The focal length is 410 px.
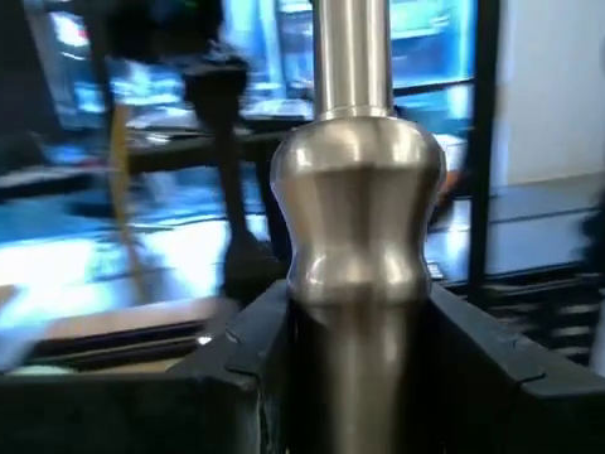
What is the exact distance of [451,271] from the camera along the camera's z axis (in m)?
0.741

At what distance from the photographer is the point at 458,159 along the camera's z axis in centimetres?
65.0

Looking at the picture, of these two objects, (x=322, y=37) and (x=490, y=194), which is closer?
(x=322, y=37)

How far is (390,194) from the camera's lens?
0.078 metres

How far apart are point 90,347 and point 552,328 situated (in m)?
0.855

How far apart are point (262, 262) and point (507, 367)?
568 millimetres

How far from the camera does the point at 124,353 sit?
28.00 inches

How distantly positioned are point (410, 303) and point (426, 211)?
0.019 metres

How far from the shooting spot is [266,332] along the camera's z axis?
0.247ft

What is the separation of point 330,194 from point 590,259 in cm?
86.0

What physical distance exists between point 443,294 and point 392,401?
29 millimetres

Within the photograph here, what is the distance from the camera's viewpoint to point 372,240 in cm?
7.9

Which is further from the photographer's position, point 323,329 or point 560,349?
point 560,349

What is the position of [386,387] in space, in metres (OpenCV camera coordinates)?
(0.016, 0.031, 0.079)

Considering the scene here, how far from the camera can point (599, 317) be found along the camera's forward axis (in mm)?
747

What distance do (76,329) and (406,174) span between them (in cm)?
88.8

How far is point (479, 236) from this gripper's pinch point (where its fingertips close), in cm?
64.3

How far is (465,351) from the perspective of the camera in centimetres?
7.5

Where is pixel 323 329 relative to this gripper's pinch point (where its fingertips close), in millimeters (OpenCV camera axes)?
(-8, 0, -29)

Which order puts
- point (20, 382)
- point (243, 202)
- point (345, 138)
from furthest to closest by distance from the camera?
point (243, 202) > point (345, 138) > point (20, 382)

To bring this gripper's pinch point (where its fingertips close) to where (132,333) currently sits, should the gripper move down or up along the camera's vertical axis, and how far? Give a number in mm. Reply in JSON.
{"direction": "down", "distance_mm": 180}

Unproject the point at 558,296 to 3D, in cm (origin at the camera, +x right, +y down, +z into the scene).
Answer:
(47.2, 12.9, 73.4)

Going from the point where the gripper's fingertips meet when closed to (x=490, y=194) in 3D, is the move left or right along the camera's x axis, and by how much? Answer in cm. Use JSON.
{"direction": "right", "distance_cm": 29.8}

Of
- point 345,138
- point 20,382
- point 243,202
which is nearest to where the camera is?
point 20,382

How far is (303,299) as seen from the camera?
0.083 metres

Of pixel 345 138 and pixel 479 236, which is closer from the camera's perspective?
pixel 345 138

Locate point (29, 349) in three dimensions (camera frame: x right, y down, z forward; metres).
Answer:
(-0.500, 0.225, 0.747)
